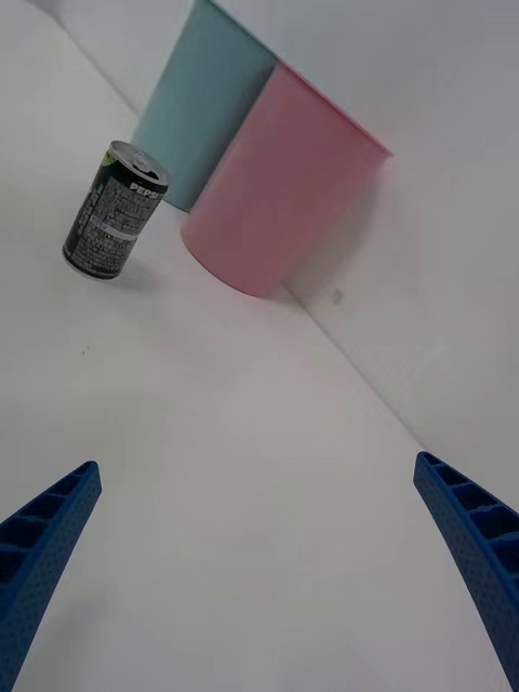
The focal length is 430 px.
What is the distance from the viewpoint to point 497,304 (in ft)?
1.532

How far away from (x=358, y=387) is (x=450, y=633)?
27.2cm

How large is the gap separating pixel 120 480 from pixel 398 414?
1.296ft

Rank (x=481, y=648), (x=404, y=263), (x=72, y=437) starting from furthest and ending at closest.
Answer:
(x=404, y=263), (x=481, y=648), (x=72, y=437)

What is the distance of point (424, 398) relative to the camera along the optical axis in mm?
523

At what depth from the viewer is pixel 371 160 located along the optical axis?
1.464 feet

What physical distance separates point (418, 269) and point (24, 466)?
1.513ft

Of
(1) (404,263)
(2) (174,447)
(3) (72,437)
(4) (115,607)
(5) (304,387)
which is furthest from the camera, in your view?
(1) (404,263)

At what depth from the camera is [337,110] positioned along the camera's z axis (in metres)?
0.403

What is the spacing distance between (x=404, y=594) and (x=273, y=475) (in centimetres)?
13.5

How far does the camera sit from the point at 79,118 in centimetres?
60.5

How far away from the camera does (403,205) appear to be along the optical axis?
0.518 meters

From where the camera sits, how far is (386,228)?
0.532 metres

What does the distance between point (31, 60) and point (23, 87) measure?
0.141m

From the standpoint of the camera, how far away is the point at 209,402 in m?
0.342

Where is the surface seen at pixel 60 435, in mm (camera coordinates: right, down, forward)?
(-112, 50, 243)

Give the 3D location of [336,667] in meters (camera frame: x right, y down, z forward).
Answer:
(0.048, 0.186, 0.244)

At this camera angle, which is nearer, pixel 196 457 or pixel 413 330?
pixel 196 457

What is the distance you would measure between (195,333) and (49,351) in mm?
145

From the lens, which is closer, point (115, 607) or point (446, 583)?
point (115, 607)

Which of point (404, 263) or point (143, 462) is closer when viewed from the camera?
point (143, 462)

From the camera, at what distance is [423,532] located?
0.394 meters

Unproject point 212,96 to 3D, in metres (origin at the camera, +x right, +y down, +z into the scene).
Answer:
(-0.051, -0.303, 0.505)
